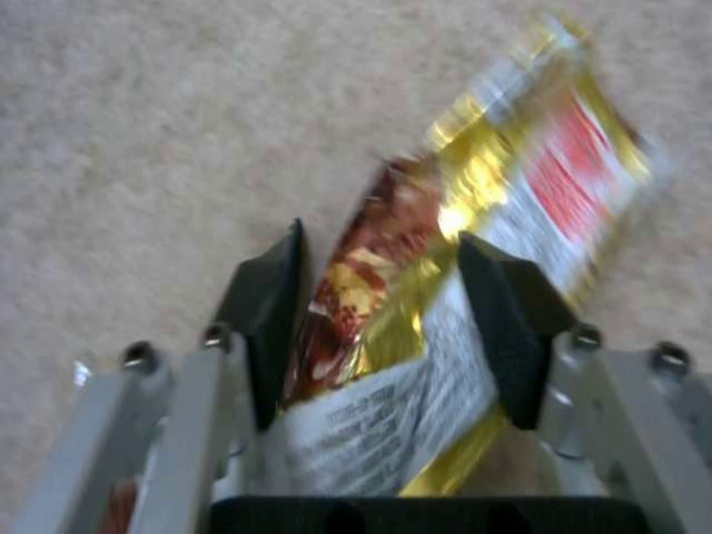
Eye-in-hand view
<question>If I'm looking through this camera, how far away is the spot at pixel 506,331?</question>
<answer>9.3 cm.</answer>
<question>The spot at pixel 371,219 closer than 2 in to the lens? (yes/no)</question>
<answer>No.</answer>
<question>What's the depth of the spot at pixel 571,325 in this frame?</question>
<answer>8.4 cm.</answer>
